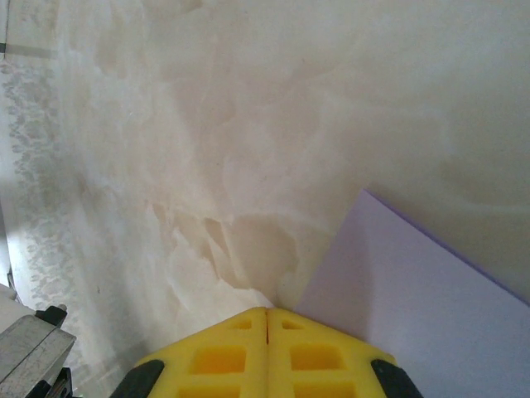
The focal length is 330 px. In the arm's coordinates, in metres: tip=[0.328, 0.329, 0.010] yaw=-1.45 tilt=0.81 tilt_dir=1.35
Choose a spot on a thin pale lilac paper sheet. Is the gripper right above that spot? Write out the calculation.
Thin pale lilac paper sheet: pixel (387, 286)
Going straight down, the gripper lands at: (274, 321)
Gap right in the picture ~ 0.033 m
Gap up in the picture ~ 0.022 m
Picture right, in the arm's axes = (cos(yaw), sin(yaw)) = (cos(-1.45), sin(-1.45)) = (0.121, -0.993)
Picture up, in the arm's axes = (-sin(yaw), cos(yaw)) = (0.993, 0.121)
Move = gap right * picture right + gap up * picture up = 0.033 * (0.121, -0.993) + 0.022 * (0.993, 0.121) = (0.026, -0.030) m
Goal = tip + move = (0.328, 0.329) + (0.026, -0.030) = (0.354, 0.299) m
Distance to move = sqrt(0.026**2 + (-0.030)**2) = 0.040 m
Lined up (within 0.02 m)? 0.040 >= 0.02, so no
